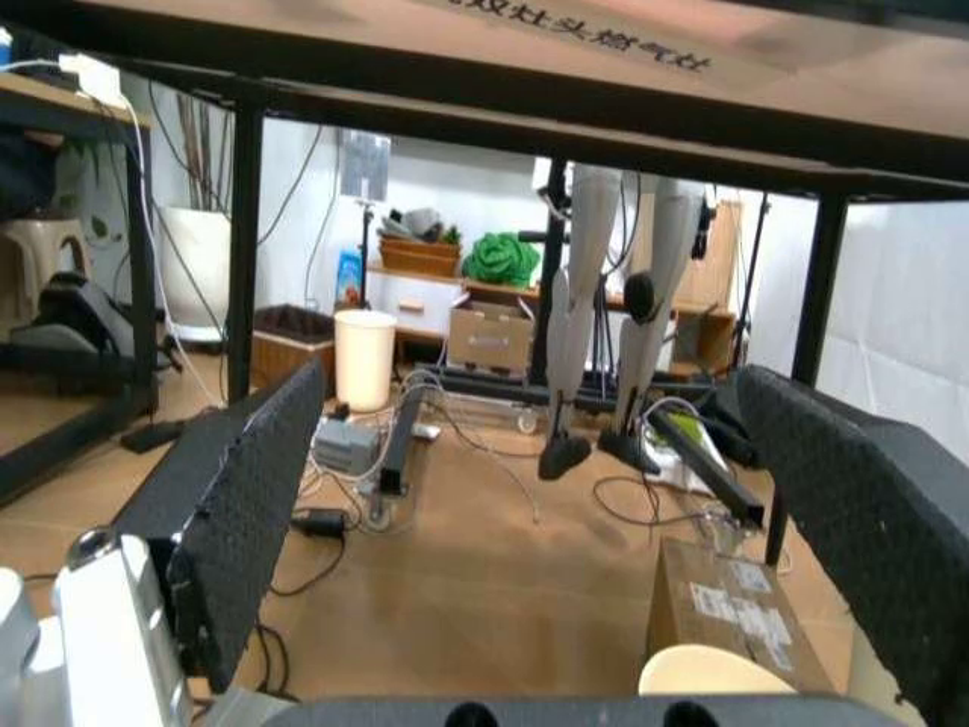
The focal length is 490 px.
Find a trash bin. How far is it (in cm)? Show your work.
Pixel: (365, 332)
Opposite edges: (336, 360), (391, 360)
Span in pixels = 391 - 336 = 55 px
True span ≈ 21.4 cm
Depth = focal length · true span / span in pixels = 490 · 21.4 / 55 = 190.7 cm
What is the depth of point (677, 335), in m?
2.547
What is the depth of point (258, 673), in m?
0.876
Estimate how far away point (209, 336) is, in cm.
229.2
